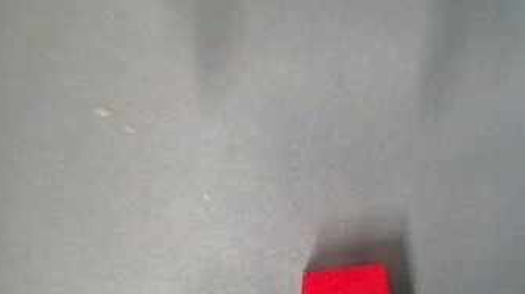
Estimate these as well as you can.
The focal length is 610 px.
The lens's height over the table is 23.1 cm.
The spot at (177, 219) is 0.0 cm above the table.
